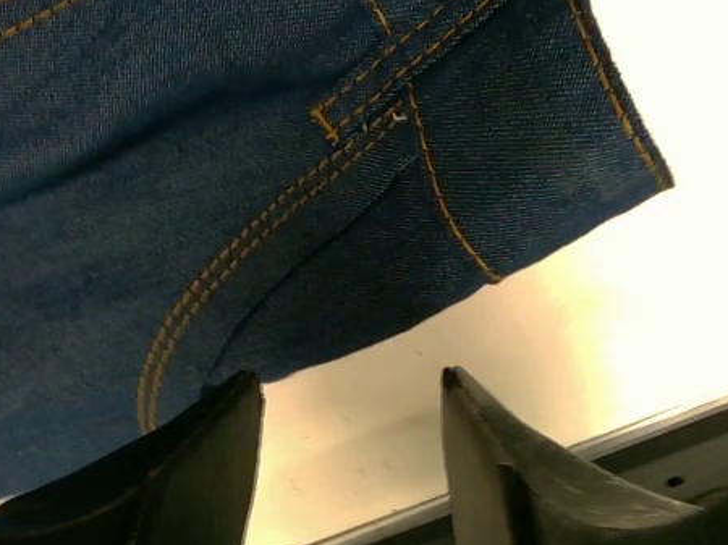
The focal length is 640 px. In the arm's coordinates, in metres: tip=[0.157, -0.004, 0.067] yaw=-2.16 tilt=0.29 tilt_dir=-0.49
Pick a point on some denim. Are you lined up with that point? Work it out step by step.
Denim: at (173, 147)
Where the gripper would land: (359, 278)
Gap right in the image ≈ -0.047 m
Gap up in the image ≈ 0.040 m
Image right, in the arm's axes = (cos(yaw), sin(yaw)) = (cos(-2.16), sin(-2.16)) = (-0.556, -0.831)
Image up, in the arm's axes = (-sin(yaw), cos(yaw)) = (0.831, -0.556)
Move = gap right × image right + gap up × image up = -0.047 × (-0.556, -0.831) + 0.040 × (0.831, -0.556) = (0.059, 0.017) m
Goal = tip + move = (0.157, -0.004) + (0.059, 0.017) = (0.216, 0.013) m
Length of the move = √(0.059² + 0.017²) = 0.061 m
Lined up (within 0.02 m)? 0.061 ≥ 0.02, so no
